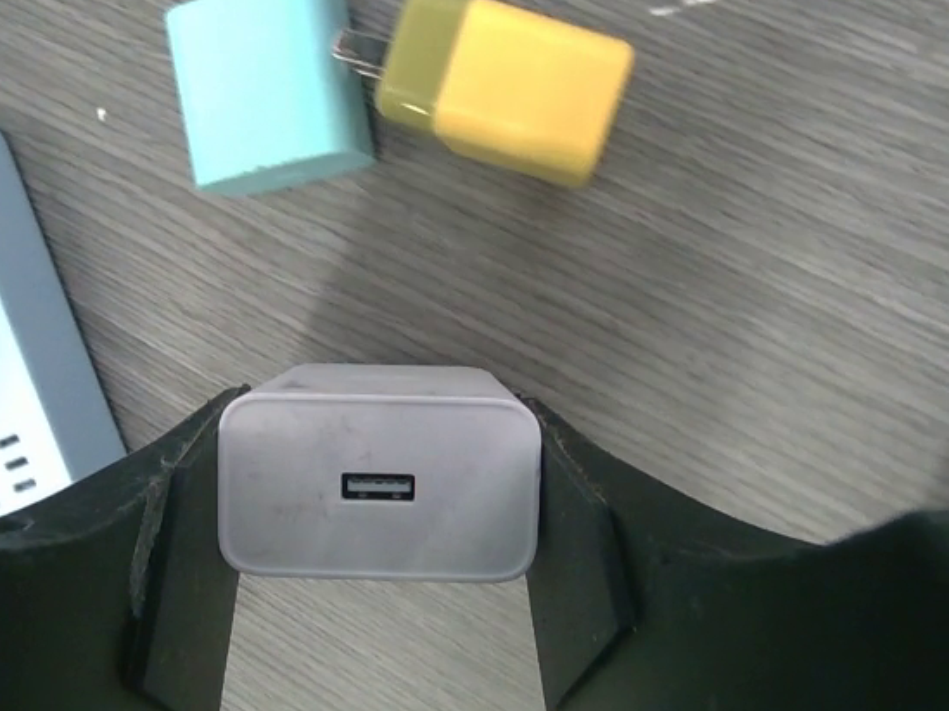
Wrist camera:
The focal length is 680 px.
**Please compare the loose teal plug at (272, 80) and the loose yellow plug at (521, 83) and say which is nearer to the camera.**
the loose yellow plug

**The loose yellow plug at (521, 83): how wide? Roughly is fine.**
0.03 m

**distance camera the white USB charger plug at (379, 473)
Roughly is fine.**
0.11 m

